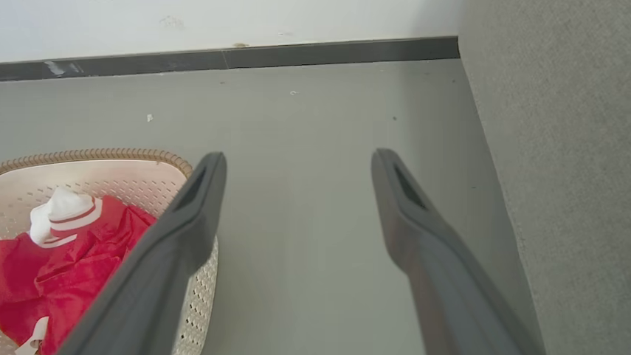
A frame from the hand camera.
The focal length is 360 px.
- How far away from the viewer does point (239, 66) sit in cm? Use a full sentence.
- The range from the camera to point (239, 66) is 61.7cm.
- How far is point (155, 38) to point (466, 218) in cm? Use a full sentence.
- The Euclidean distance from point (155, 38) to point (466, 218) measures 54.1cm.
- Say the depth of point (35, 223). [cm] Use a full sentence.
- From the look of it, point (35, 223) is 35.6cm from the camera.
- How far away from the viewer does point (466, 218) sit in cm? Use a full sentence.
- The camera is separated from point (466, 218) by 46.1cm.
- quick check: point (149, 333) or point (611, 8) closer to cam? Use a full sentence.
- Between point (149, 333) and point (611, 8), the one that comes first in depth is point (149, 333).
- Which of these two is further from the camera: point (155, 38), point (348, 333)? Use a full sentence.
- Measured from the camera, the farther of point (155, 38) and point (348, 333) is point (155, 38).
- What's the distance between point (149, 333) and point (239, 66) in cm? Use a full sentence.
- The distance from point (149, 333) to point (239, 66) is 60.8cm.
